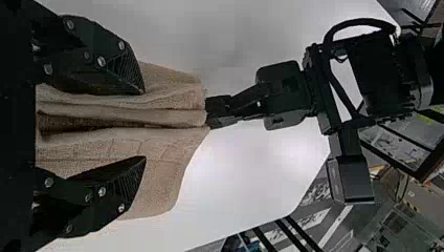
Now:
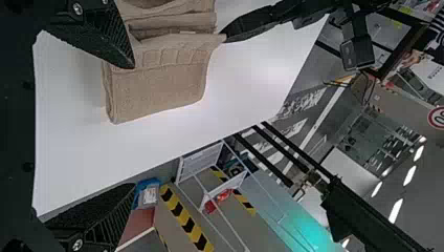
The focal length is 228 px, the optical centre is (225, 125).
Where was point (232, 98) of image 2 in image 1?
[234, 192]
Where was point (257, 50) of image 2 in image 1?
[269, 140]
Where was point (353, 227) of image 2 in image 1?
out of view
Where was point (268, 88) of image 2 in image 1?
[282, 183]
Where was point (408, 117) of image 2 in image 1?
out of view
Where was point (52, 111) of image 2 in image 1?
out of view
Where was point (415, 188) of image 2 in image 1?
out of view
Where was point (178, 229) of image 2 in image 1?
out of view
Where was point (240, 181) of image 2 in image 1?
out of view
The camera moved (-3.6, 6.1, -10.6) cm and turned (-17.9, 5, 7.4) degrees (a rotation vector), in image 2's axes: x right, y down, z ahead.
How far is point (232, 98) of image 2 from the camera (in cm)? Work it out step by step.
In image 1: (234, 192)
Lens distortion: small
With the camera's turn undone = (234, 192) rotated by (17.9, -5, -7.4) degrees = (218, 119)
Shift in y = 119 − 98 = 21 px
Pixels from centre = 119 − 125 = -6 px
Depth = (focal length × move down − pixels from centre × move ahead) ÷ shift = (228 × 6.1 − (-6) × (-10.6)) ÷ 21 = (1390.8 − 63.6) ÷ 21 = 1327.2 ÷ 21 = 63.2 cm
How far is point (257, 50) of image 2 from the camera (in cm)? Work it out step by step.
In image 1: (269, 140)
Lens distortion: small
With the camera's turn undone = (269, 140) rotated by (17.9, -5, -7.4) degrees = (247, 63)
Shift in y = 63 − 50 = 13 px
Pixels from centre = 63 − 125 = -62 px
Depth = (focal length × move down − pixels from centre × move ahead) ÷ shift = (228 × 6.1 − (-62) × (-10.6)) ÷ 13 = (1390.8 − 657.2) ÷ 13 = 733.6 ÷ 13 = 56.4 cm
